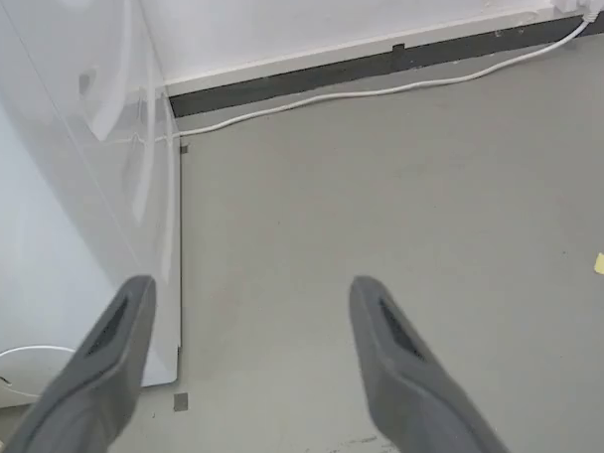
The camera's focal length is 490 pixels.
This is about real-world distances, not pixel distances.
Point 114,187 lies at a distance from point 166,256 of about 16.0 centimetres.
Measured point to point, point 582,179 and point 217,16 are 57.0 centimetres apart.
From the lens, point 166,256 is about 58.9 centimetres away.
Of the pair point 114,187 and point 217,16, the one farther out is point 217,16.
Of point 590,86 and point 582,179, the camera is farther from point 590,86.
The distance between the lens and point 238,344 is 56.7 centimetres.
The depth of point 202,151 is 81.9 centimetres.
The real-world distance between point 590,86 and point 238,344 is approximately 68.6 centimetres.
